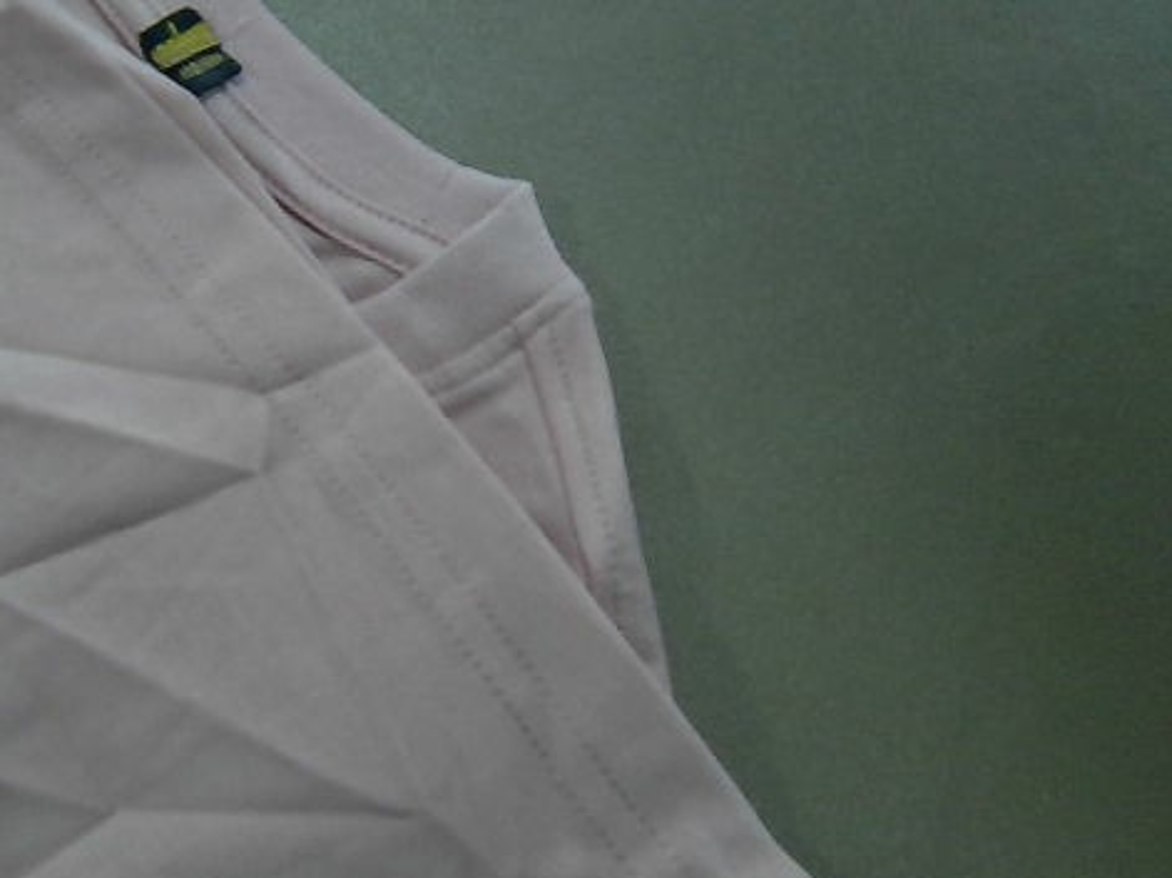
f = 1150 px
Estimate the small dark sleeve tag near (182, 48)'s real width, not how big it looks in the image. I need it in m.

About 0.01 m.

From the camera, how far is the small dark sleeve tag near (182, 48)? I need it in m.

About 0.20 m.

